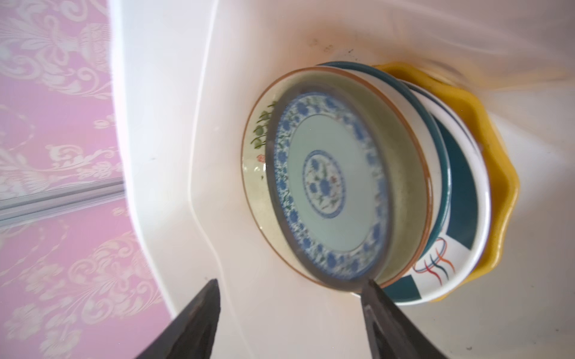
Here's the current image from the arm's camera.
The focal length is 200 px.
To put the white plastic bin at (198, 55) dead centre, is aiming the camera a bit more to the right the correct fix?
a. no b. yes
a

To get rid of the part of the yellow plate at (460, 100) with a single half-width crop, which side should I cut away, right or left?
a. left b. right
b

